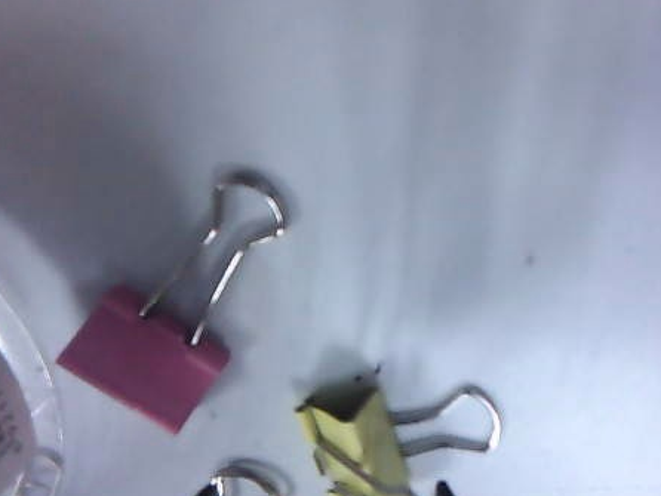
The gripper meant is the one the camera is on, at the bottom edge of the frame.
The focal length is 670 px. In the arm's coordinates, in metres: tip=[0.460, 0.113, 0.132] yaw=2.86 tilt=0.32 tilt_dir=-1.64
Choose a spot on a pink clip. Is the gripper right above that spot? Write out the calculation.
Pink clip: pixel (150, 354)
Spot straight below the gripper: (365, 375)
Gap right in the picture ~ -0.040 m
Gap up in the picture ~ 0.006 m
Picture right, in the arm's axes = (cos(yaw), sin(yaw)) = (cos(2.86), sin(2.86)) = (-0.961, 0.278)
Picture up, in the arm's axes = (-sin(yaw), cos(yaw)) = (-0.278, -0.961)
Move = gap right * picture right + gap up * picture up = -0.040 * (-0.961, 0.278) + 0.006 * (-0.278, -0.961) = (0.037, -0.017) m
Goal = tip + move = (0.460, 0.113) + (0.037, -0.017) = (0.497, 0.096) m
Distance to move = sqrt(0.037**2 + (-0.017)**2) = 0.041 m
Lined up (within 0.02 m)? 0.041 >= 0.02, so no
